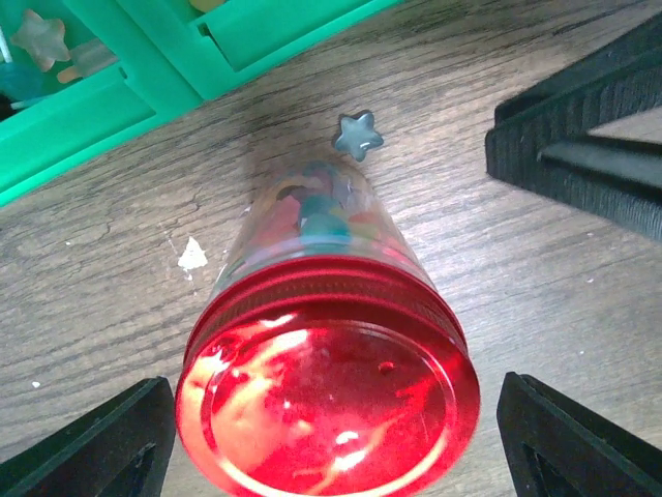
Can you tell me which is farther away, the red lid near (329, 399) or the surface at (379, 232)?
surface at (379, 232)
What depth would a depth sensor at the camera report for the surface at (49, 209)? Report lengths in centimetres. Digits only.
19.0
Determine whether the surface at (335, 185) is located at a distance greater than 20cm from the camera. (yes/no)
no
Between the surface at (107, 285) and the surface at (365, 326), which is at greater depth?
surface at (107, 285)
